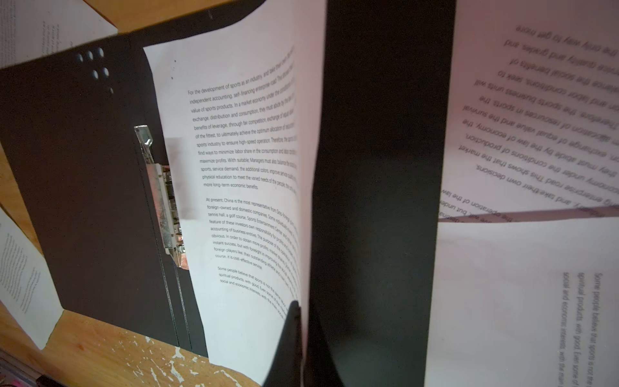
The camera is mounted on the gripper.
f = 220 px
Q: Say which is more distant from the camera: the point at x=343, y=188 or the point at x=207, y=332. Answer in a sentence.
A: The point at x=207, y=332 is farther.
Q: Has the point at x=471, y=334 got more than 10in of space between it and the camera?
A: no
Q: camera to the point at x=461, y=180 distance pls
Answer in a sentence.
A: The depth is 5.1in.
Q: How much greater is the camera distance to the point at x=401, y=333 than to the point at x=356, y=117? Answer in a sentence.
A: The point at x=401, y=333 is farther by 0.9in.
